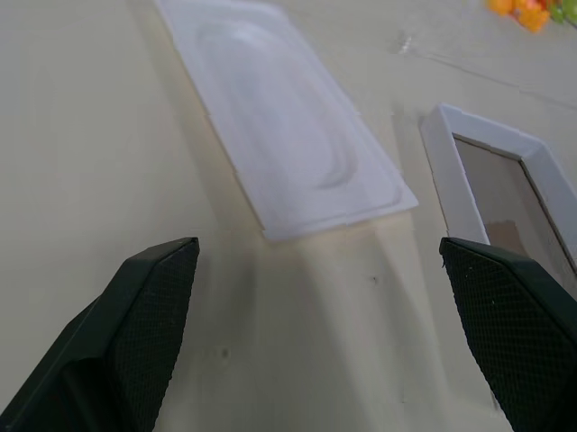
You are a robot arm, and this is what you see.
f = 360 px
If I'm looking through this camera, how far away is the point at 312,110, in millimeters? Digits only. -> 199
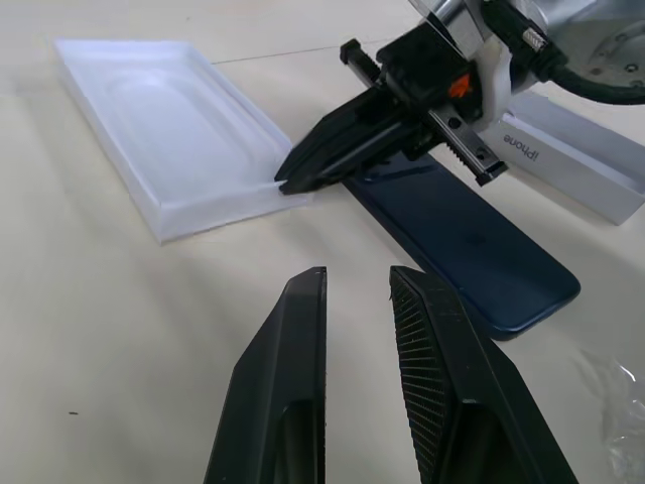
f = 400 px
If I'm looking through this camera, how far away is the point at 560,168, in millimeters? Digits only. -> 291
